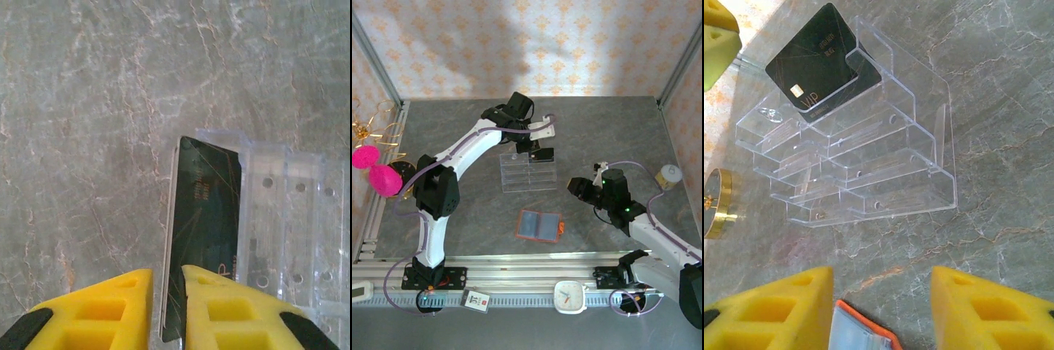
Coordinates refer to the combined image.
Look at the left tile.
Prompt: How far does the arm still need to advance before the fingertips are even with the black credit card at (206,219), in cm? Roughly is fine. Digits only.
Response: 5

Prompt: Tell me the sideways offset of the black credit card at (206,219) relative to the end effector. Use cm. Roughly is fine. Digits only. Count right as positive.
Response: +2

